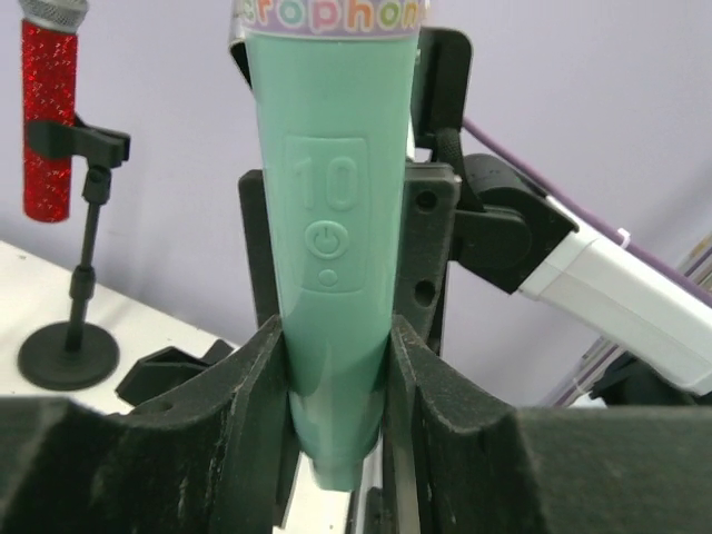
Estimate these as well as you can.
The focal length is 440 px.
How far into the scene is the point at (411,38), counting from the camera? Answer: Close to 3.2 in.
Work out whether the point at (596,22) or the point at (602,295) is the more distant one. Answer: The point at (596,22).
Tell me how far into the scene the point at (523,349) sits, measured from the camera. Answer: Close to 27.7 in.
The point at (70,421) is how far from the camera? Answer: The camera is 1.5 in from the point at (70,421).
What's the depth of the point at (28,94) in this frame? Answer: Somewhere near 14.8 in.
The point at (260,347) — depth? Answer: It's 4.4 in away.
